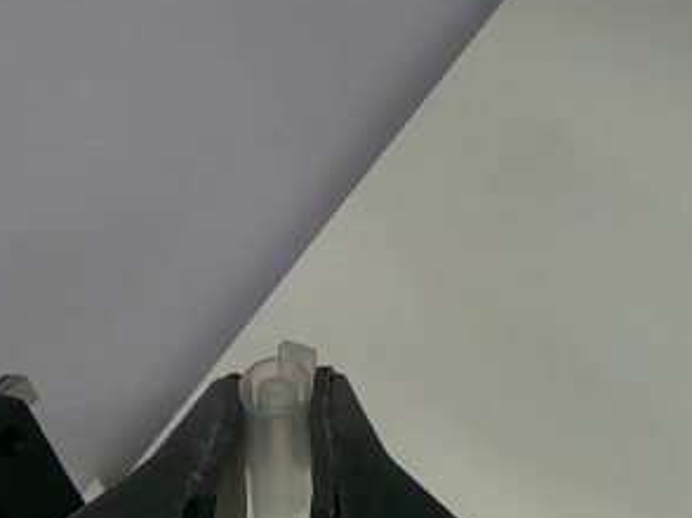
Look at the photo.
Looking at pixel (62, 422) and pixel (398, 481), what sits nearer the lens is pixel (398, 481).
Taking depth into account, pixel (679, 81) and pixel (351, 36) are 240 mm apart.
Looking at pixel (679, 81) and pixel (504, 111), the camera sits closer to pixel (679, 81).
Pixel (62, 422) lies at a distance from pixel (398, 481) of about 688 mm.
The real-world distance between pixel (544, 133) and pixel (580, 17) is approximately 97 mm.
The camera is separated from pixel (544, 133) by 628 mm.
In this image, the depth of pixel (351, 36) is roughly 696 mm.
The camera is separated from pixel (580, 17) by 661 mm.
